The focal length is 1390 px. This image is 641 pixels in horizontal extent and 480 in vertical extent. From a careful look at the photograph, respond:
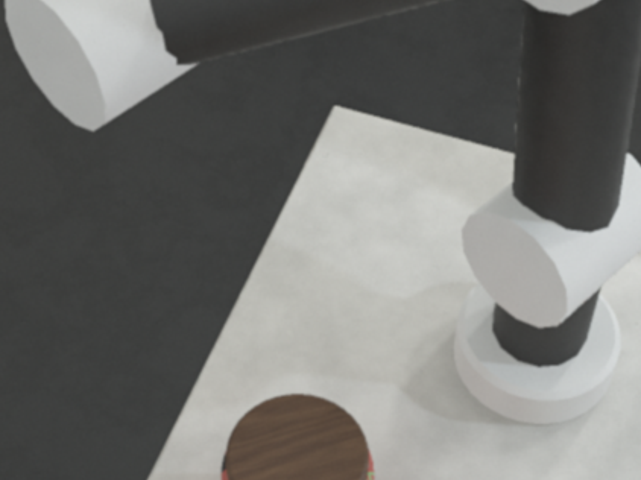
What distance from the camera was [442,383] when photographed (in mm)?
889

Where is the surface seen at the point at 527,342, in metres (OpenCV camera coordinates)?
(0.125, 0.062, 0.840)

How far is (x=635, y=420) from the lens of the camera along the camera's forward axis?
87.4 centimetres

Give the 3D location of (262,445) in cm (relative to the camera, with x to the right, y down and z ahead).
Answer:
(-3.1, 11.0, 74.6)

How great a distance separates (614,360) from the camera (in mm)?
863

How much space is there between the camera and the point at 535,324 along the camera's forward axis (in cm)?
79.4

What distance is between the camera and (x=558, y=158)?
71.7cm

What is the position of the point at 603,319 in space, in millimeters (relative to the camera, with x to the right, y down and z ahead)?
(178, 50, 878)

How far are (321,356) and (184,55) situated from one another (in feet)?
0.97

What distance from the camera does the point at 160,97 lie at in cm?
226.4

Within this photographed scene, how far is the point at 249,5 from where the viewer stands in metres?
0.64

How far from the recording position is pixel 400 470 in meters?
0.85

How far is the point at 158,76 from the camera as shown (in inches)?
26.17
